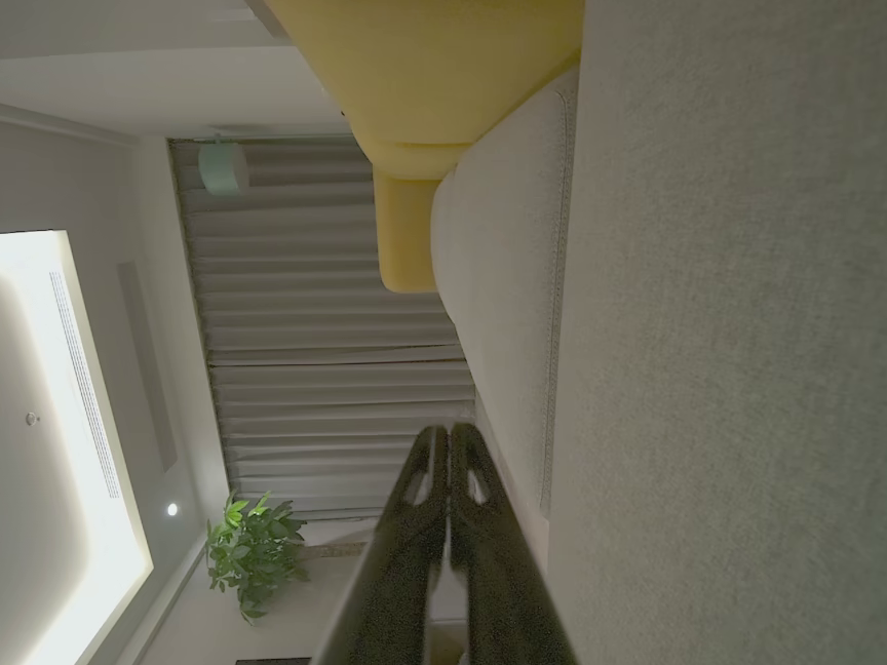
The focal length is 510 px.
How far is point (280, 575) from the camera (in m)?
3.504
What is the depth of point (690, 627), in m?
0.200
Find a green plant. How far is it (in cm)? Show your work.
Position in the image: (254, 548)
Edge pixels: (254, 500), (257, 617)
Apparent size = √((257 - 254)² + (617 - 500)²) = 117 px
Actual size ≈ 76.9 cm
Depth = focal length × actual size / apparent size = 510 × 76.9 / 117 = 335.2 cm
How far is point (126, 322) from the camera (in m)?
3.216
